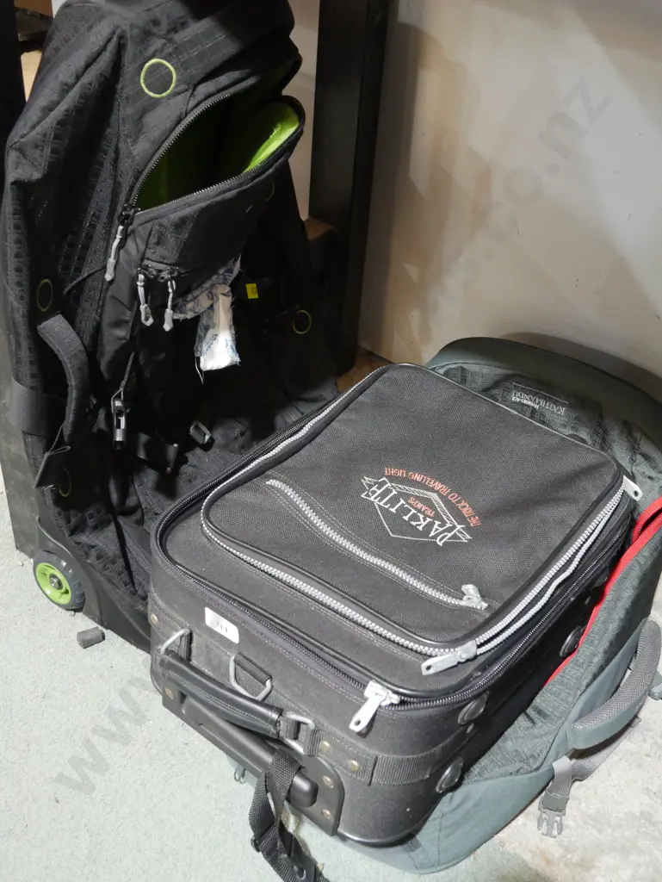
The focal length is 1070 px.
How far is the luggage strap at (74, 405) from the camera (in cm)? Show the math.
Edge pixels: (56, 314), (55, 485)
Actual size ≈ 20.4 cm
Size in pixels = √((56 - 55)² + (485 - 314)²) = 171 px
Depth = focal length × actual size / size in pixels = 1070 × 20.4 / 171 = 127.6 cm
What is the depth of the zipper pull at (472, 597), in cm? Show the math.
Edge pixels: (460, 604), (488, 604)
Actual size ≈ 2.6 cm
Size in pixels = 488 - 460 = 28 px
Depth = focal length × actual size / size in pixels = 1070 × 2.6 / 28 = 99.4 cm
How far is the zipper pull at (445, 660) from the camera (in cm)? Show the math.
Edge pixels: (421, 671), (477, 647)
Actual size ≈ 5.3 cm
Size in pixels = √((477 - 421)² + (671 - 647)²) = 61 px
Depth = focal length × actual size / size in pixels = 1070 × 5.3 / 61 = 93.0 cm
